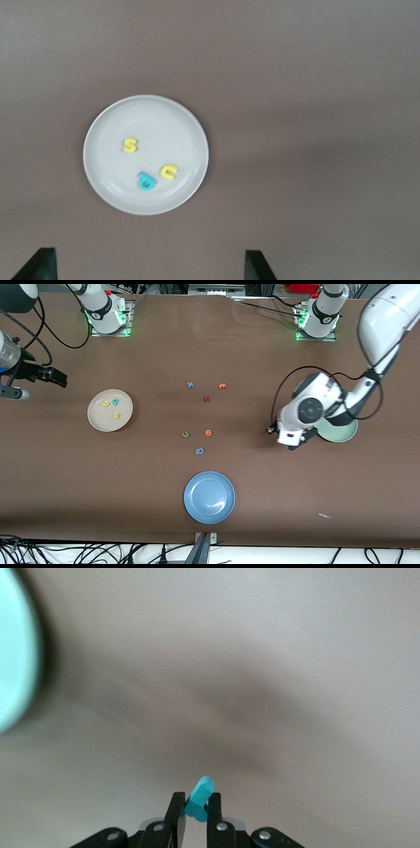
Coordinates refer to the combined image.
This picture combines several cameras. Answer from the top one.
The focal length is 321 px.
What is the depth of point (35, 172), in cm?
53.2
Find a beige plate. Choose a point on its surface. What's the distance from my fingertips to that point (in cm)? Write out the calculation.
Where the fingertips would meet: at (153, 257), depth ≈ 16.4 cm
Beige plate: at (115, 188), depth ≈ 53.5 cm
Forward = object depth − fingertip depth = 53.5 − 16.4 = 37.1 cm
Right of the fingertips ≈ -8.9 cm
Down from the fingertips ≈ 2.0 cm
Straight-line distance = √(forward² + right² + down²) = √(37.1² + (-8.9)² + 2.0²) = 38.2 cm
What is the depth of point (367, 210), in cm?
57.0
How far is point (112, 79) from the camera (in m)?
0.498
